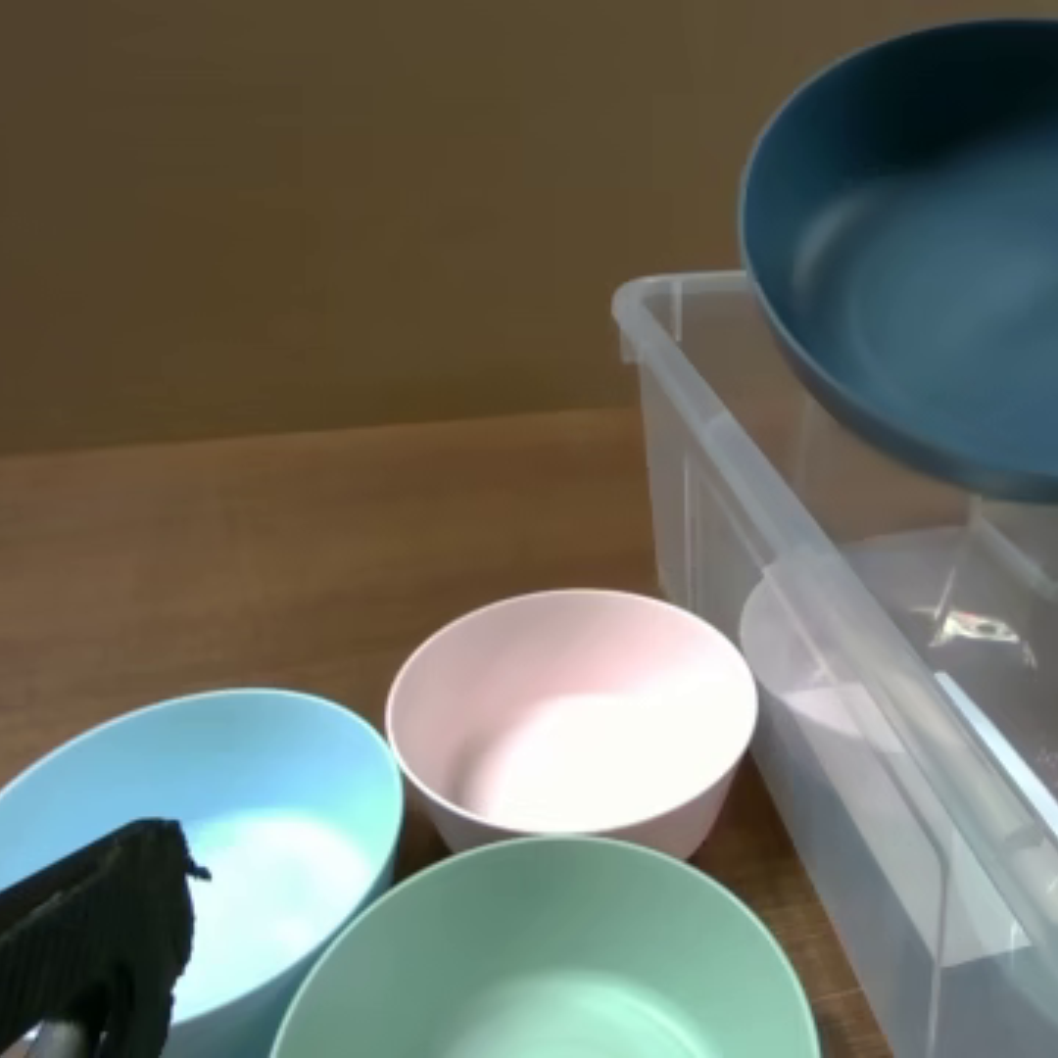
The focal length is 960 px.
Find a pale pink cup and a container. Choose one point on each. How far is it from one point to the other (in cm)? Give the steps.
Pale pink cup: pixel (571, 715), depth ≈ 35.7 cm
Container: pixel (1041, 677), depth ≈ 38.8 cm
Gap across the image ≈ 18.9 cm
Depth gap = 38.8 − 35.7 = 3.1 cm
Total distance = √(gap across the image² + depth gap²) = √(18.9² + 3.1²) = 19.2 cm
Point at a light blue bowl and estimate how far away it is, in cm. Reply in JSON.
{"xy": [257, 765], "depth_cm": 31.3}
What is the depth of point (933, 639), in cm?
40.9
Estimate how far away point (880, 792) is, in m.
0.226
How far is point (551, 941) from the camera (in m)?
0.260
